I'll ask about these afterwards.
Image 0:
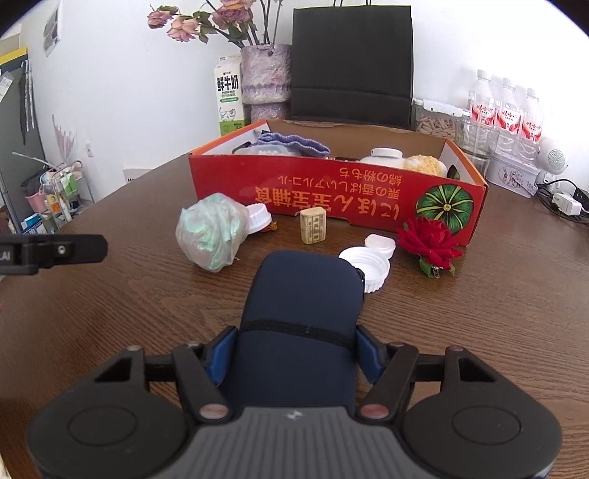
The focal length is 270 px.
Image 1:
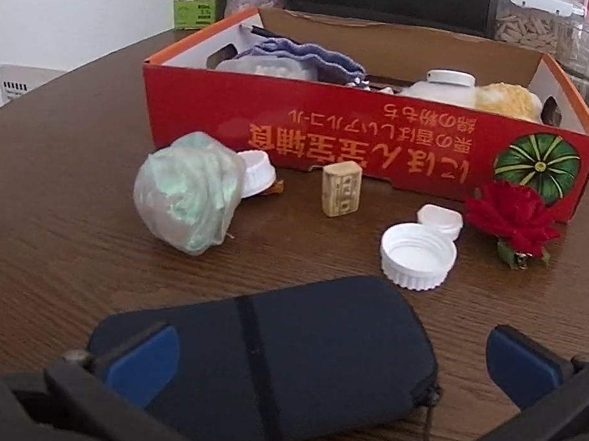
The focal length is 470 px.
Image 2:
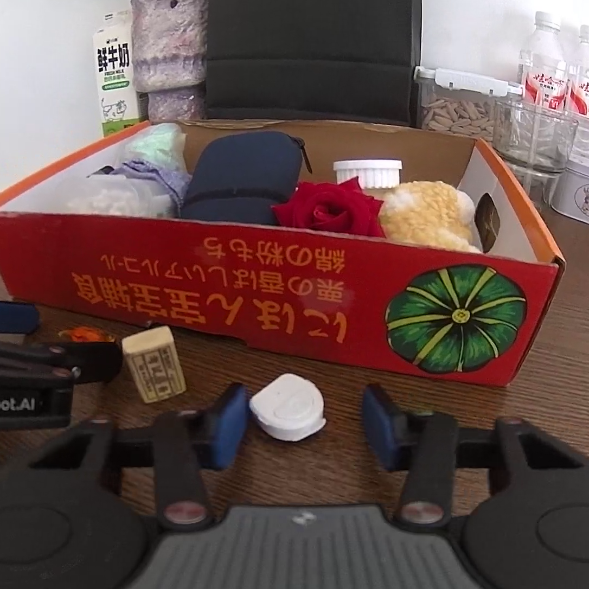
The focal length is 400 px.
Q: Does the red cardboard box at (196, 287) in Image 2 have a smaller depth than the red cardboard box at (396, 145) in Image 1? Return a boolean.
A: true
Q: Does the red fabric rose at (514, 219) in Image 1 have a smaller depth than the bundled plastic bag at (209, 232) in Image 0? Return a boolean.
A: false
